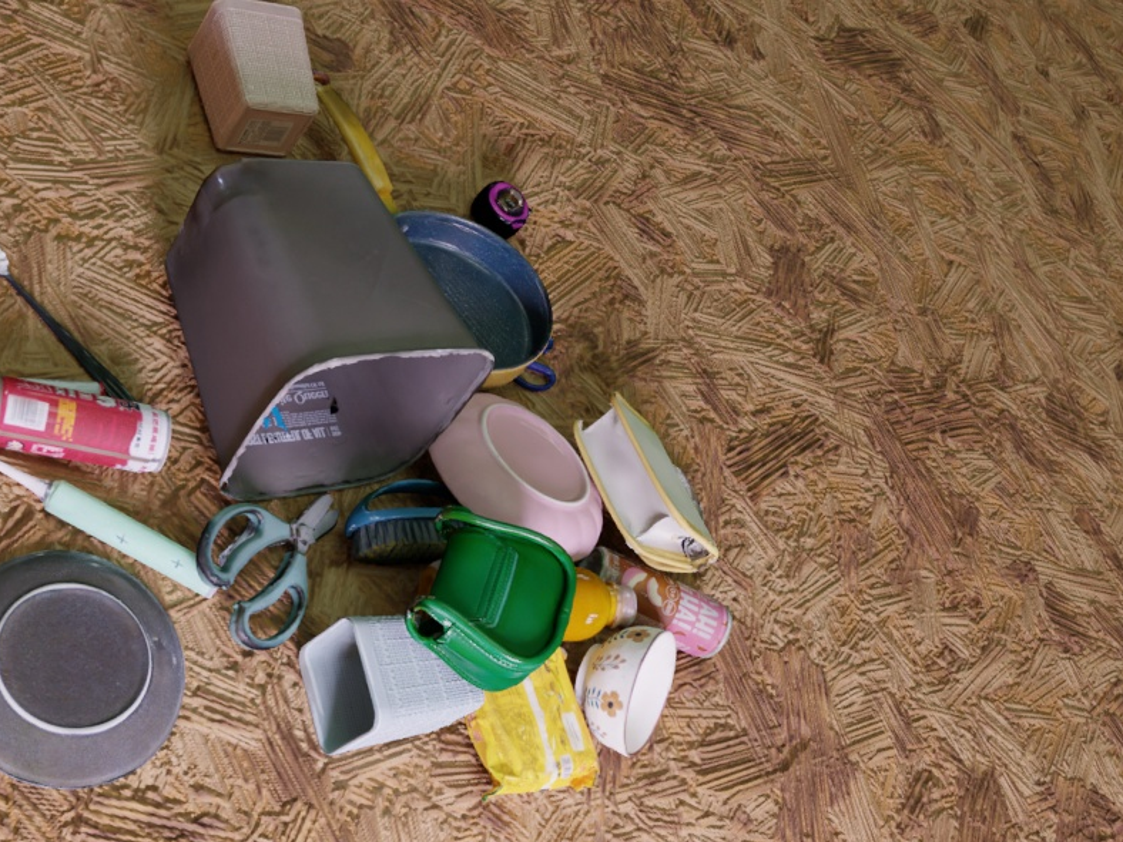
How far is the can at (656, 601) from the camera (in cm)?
120.9
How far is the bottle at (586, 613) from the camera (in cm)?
111.5
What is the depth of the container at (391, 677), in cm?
102.4
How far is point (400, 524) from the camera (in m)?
1.09
